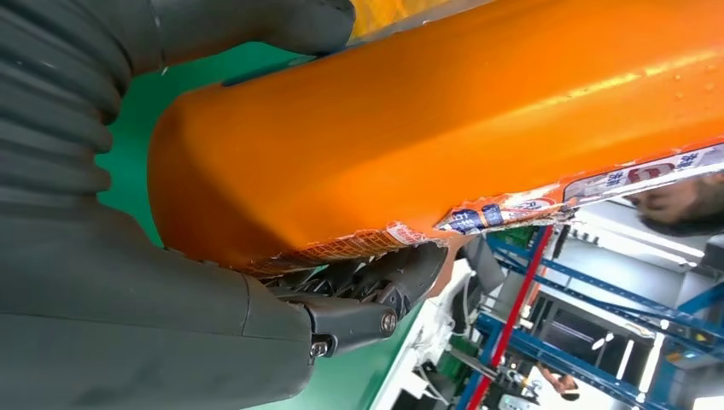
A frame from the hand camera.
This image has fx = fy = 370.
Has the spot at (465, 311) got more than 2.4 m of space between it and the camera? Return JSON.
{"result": false}
